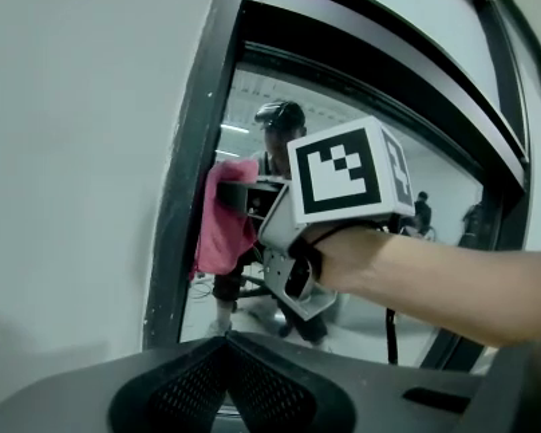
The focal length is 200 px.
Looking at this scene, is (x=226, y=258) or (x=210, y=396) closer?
(x=210, y=396)

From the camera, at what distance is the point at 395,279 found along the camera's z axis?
5.58 inches

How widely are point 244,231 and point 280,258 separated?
0.291 feet

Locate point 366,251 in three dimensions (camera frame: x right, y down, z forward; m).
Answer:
(0.074, 0.026, 0.153)

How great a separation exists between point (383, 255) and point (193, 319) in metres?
0.961

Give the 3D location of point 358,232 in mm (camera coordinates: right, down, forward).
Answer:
(69, 12, 157)

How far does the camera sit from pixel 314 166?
0.146 metres

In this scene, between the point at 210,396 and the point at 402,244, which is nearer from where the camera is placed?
the point at 210,396

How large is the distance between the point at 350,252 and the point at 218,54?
23.2 cm

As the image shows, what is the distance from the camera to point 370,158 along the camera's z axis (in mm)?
123

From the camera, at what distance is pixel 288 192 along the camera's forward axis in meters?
0.161

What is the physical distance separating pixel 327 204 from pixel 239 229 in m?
0.141

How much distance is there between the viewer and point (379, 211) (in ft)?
0.394

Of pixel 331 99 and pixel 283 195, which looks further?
pixel 331 99

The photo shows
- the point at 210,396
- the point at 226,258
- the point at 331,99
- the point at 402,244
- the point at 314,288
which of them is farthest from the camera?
the point at 331,99

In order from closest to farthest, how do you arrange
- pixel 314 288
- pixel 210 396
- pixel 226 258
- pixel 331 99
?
1. pixel 210 396
2. pixel 314 288
3. pixel 226 258
4. pixel 331 99

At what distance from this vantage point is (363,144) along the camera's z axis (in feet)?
0.409

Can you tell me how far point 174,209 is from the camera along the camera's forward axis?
18.4 cm

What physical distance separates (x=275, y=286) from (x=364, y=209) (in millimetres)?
108

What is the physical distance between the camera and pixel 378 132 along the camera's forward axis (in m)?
0.119

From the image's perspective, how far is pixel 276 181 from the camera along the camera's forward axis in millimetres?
183

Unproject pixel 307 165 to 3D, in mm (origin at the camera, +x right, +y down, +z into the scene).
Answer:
(27, -37, 149)

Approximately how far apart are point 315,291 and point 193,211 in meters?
0.149
